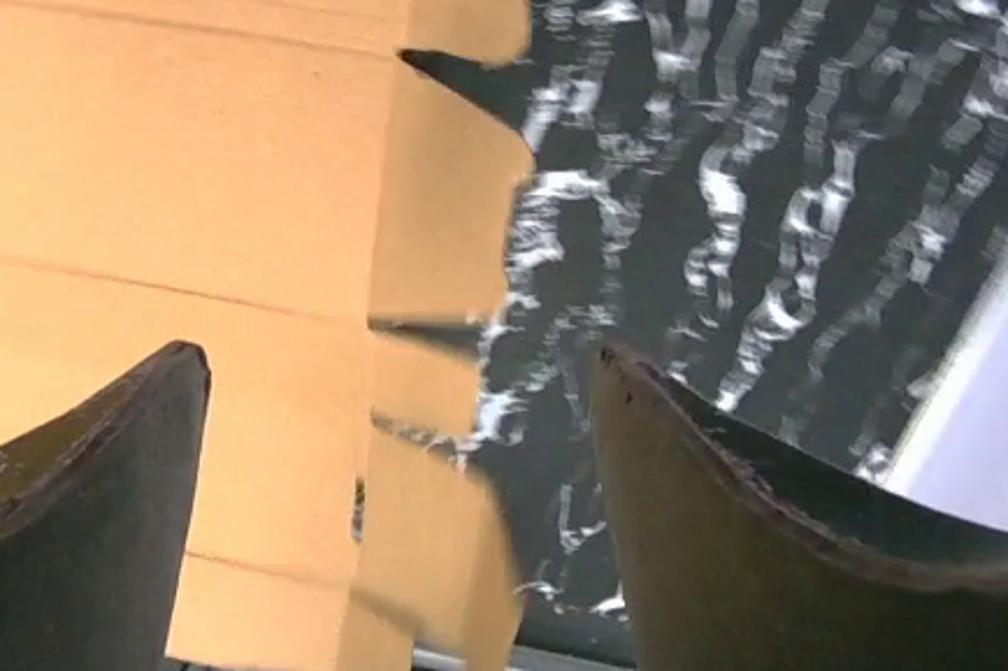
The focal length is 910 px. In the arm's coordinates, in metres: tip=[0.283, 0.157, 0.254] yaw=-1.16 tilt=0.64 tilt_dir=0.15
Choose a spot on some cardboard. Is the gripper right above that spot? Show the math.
Cardboard: at (275, 172)
Going straight down, the gripper lands at: (298, 154)
Gap right in the picture ≈ -0.009 m
Gap up in the picture ≈ -0.007 m
Picture right, in the arm's axes = (cos(yaw), sin(yaw)) = (cos(-1.16), sin(-1.16)) = (0.399, -0.917)
Picture up, in the arm's axes = (-sin(yaw), cos(yaw)) = (0.917, 0.399)
Move = gap right × picture right + gap up × picture up = -0.009 × (0.399, -0.917) + (-0.007) × (0.917, 0.399) = (-0.010, 0.005) m
New position = tip + move = (0.283, 0.157) + (-0.010, 0.005) = (0.273, 0.162) m
Distance to move = √((-0.010)² + 0.005²) = 0.011 m
Lined up (within 0.02 m)? 0.011 < 0.02, so yes
